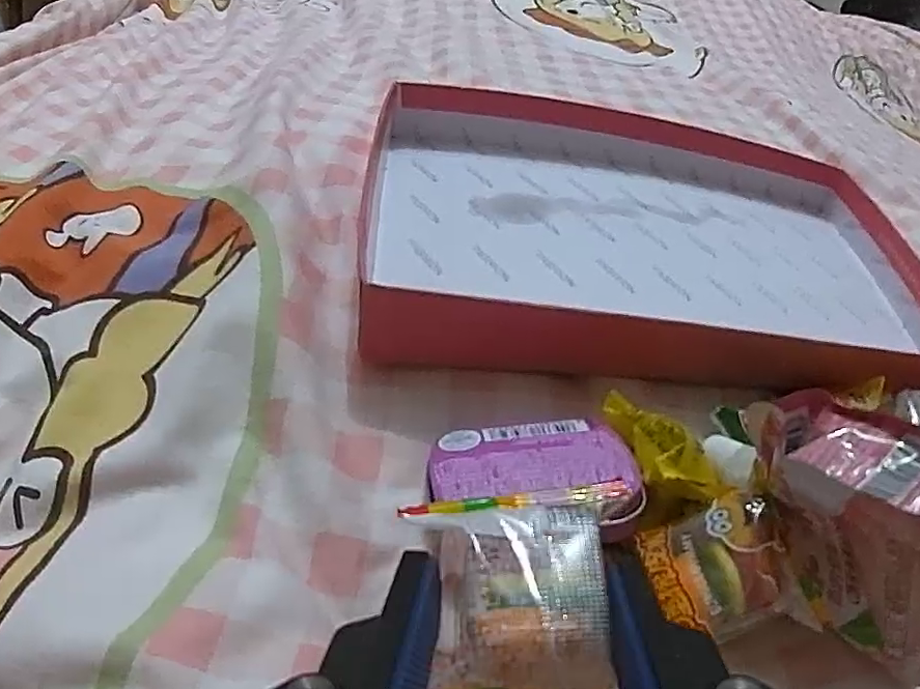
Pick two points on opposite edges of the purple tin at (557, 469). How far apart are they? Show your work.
Physical span ≈ 6.2 cm
Opposite edges: (437, 442), (644, 490)
Apparent span = √((644 - 437)² + (490 - 442)²) = 212 px
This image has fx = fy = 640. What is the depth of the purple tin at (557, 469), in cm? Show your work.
Distance = focal length × physical span / apparent span = 640 × 6.2 / 212 = 18.7 cm
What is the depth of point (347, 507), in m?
0.174
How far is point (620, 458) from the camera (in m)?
0.176
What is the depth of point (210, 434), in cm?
17.4
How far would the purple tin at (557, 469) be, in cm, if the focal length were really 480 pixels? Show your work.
Distance = focal length × physical span / apparent span = 480 × 6.2 / 212 = 14.0 cm
